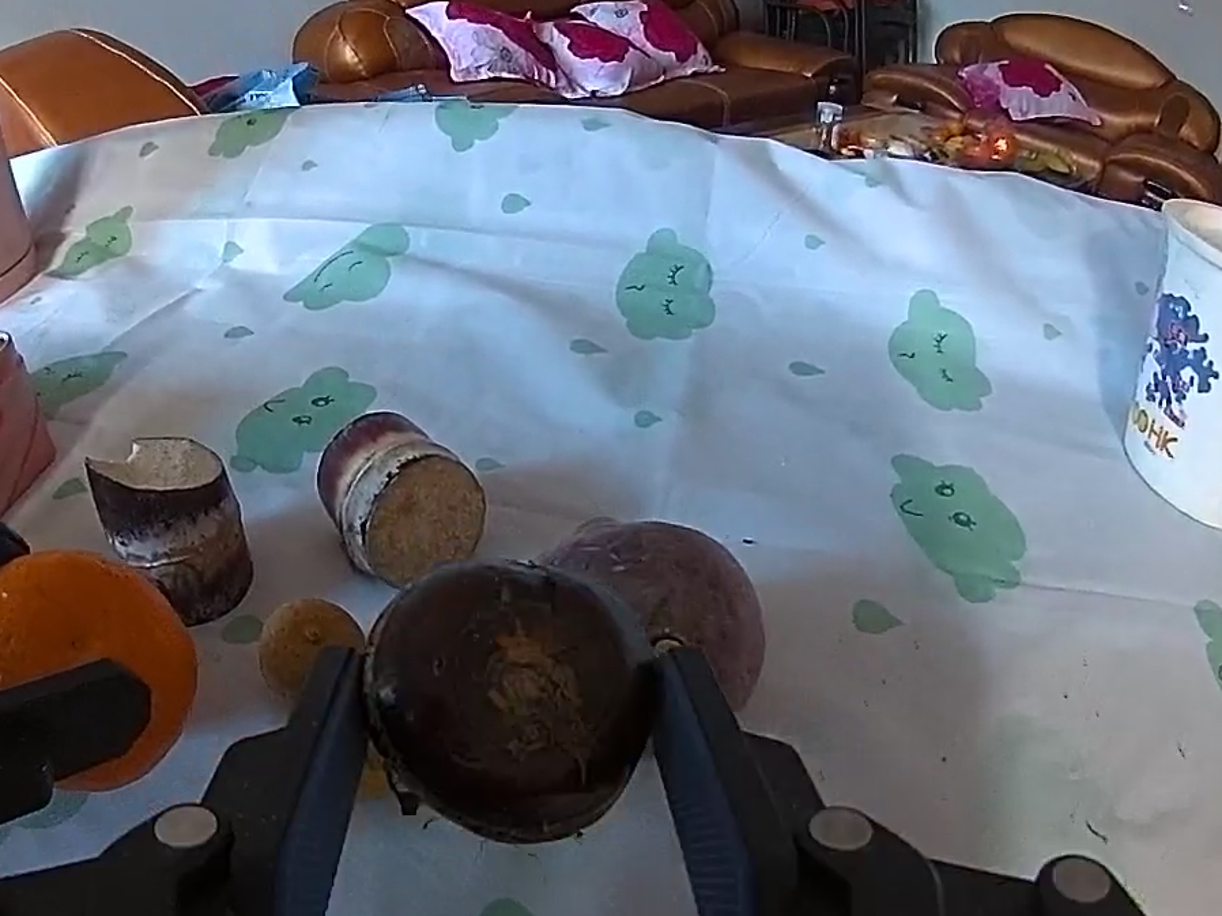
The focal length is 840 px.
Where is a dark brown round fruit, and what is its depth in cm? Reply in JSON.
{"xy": [506, 678], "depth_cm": 10.7}
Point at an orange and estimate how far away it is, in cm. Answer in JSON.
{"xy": [53, 610], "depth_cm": 13.1}
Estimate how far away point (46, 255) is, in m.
0.442
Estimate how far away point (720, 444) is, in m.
0.266
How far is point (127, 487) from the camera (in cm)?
19.1
